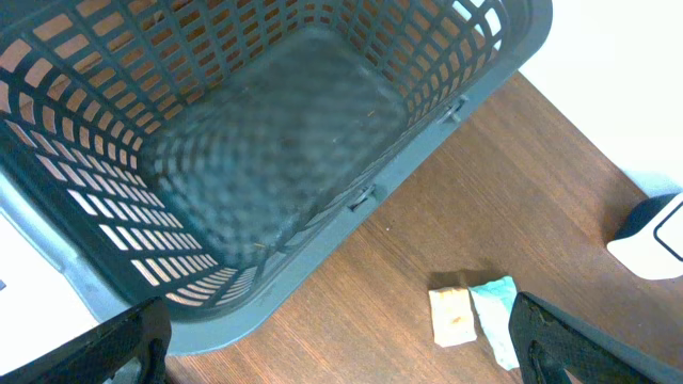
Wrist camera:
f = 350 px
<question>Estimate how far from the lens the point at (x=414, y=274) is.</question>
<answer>about 0.521 m</answer>
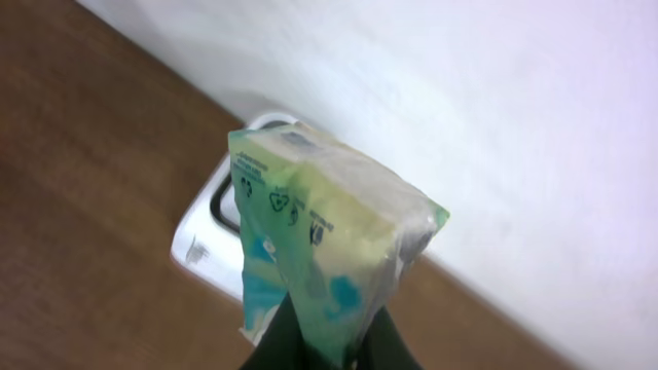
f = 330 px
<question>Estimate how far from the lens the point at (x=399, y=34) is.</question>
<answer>about 0.207 m</answer>
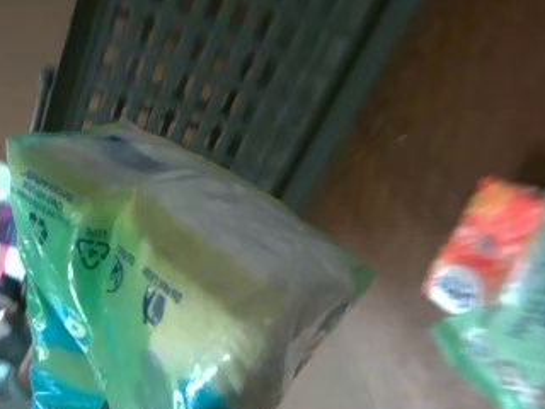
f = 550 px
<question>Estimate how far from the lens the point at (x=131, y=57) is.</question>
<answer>about 0.456 m</answer>
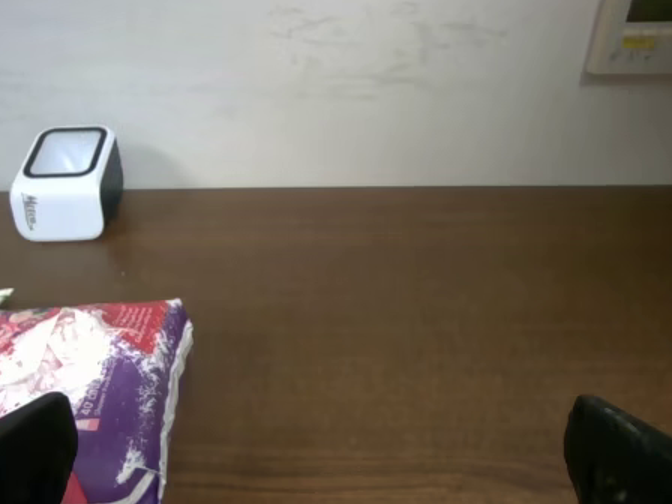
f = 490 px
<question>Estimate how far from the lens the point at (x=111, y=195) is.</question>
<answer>about 0.526 m</answer>
